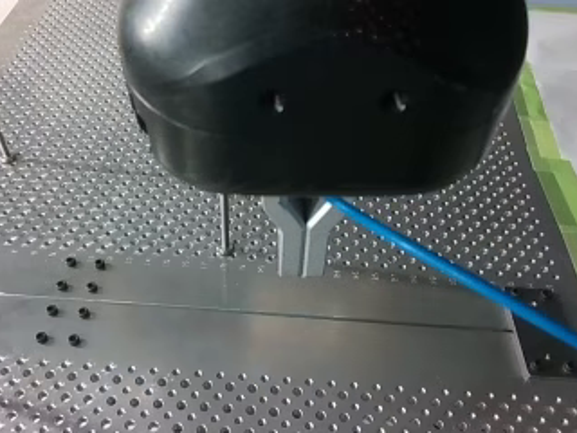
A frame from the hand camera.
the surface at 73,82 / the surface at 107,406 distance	508 mm
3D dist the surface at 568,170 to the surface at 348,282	350 mm
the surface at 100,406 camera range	459 mm
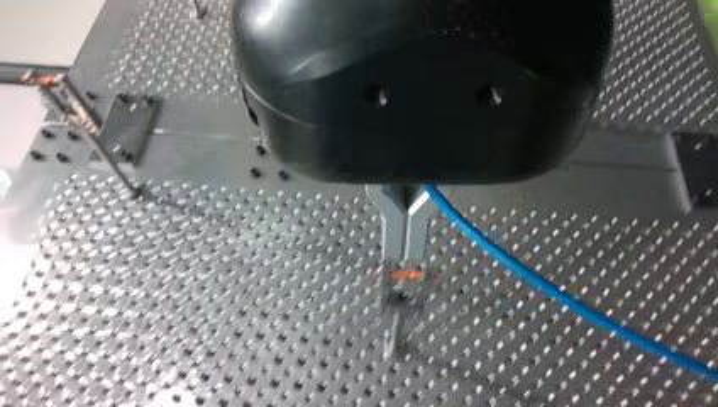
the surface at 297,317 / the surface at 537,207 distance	264 mm
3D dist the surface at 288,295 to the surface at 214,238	99 mm
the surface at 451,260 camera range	497 mm
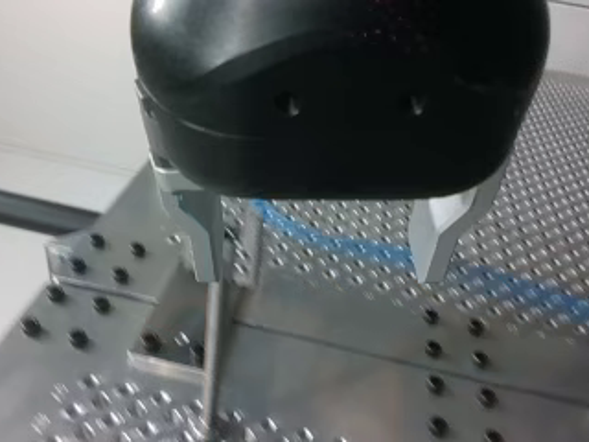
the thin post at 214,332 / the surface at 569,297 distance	305 mm
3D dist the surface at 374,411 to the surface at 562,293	207 mm
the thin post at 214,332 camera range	255 mm
